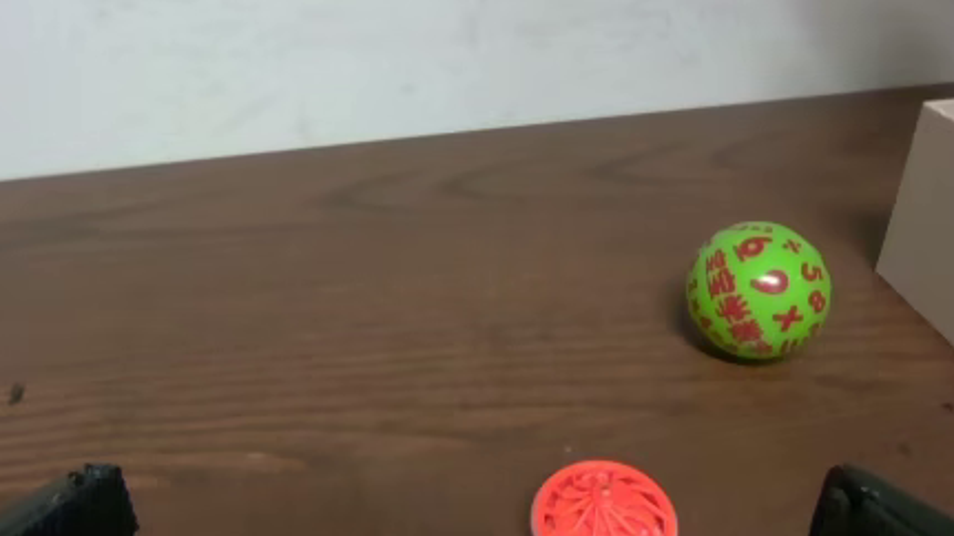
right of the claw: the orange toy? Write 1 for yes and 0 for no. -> 1
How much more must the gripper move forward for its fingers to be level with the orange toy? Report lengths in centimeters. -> ~12.1 cm
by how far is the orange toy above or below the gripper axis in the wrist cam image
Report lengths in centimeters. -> 12.8 cm down
